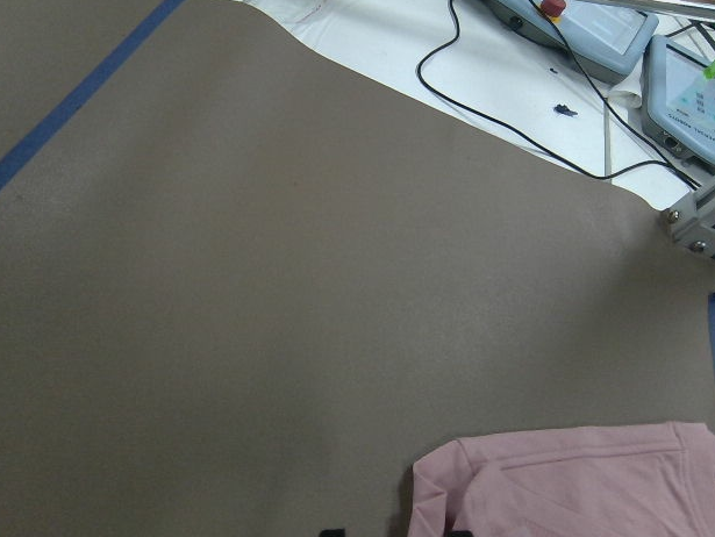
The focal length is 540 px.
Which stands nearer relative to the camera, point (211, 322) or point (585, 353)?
point (211, 322)

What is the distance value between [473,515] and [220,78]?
0.271 m

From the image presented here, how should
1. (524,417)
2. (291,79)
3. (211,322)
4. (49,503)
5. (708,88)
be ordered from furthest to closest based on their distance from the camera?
(708,88), (291,79), (524,417), (211,322), (49,503)

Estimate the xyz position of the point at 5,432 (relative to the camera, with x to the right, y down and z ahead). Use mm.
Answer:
(-126, 59, 192)

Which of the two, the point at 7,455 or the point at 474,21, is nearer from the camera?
the point at 7,455

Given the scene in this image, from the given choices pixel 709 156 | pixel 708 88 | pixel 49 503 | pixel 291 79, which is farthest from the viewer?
pixel 708 88

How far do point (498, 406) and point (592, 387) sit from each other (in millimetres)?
62

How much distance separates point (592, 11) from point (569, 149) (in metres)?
0.253

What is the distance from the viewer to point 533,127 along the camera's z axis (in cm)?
58.2

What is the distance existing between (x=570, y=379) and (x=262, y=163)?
0.202 meters

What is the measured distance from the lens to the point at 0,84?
0.889 feet

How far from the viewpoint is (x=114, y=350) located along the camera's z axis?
220 mm

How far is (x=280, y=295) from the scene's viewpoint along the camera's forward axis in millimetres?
258

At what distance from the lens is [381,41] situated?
1.905 feet

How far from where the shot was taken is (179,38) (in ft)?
1.078

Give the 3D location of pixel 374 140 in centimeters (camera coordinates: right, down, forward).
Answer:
(1.1, -8.0, 33.6)

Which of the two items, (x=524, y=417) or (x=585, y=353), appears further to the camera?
(x=585, y=353)

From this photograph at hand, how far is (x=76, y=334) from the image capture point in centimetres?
21.8

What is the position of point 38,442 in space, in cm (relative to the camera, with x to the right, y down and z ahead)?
(-11.4, 6.3, 19.4)

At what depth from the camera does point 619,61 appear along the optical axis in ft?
2.139

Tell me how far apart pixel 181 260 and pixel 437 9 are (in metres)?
0.536

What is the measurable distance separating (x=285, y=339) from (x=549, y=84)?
21.00 inches

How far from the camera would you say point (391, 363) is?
0.843 ft
